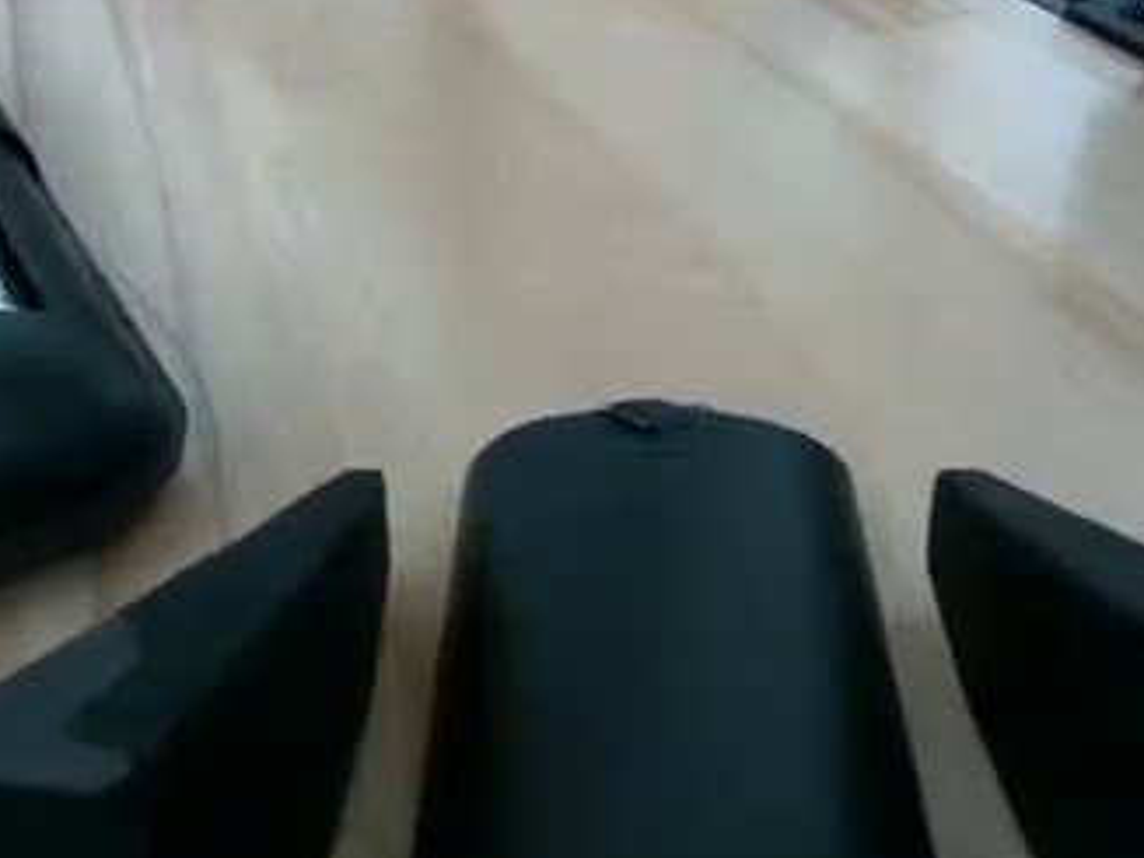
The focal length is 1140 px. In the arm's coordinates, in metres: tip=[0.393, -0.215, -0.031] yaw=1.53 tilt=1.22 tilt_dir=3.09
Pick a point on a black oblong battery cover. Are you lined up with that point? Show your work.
Black oblong battery cover: at (652, 642)
Spot straight below the gripper: (663, 515)
Gap right in the picture ≈ -0.003 m
Gap up in the picture ≈ -0.020 m
Picture right, in the arm's axes = (cos(yaw), sin(yaw)) = (cos(1.53), sin(1.53)) = (0.041, 0.999)
Picture up, in the arm's axes = (-sin(yaw), cos(yaw)) = (-0.999, 0.041)
Move = gap right · picture right + gap up · picture up = -0.003 · (0.041, 0.999) + (-0.020) · (-0.999, 0.041) = (0.020, -0.004) m
Goal = tip + move = (0.393, -0.215) + (0.020, -0.004) = (0.413, -0.219) m
Length of the move = √(0.020² + (-0.004)²) = 0.02040 m
Lined up (within 0.02 m)? 0.02040 ≥ 0.02, so no
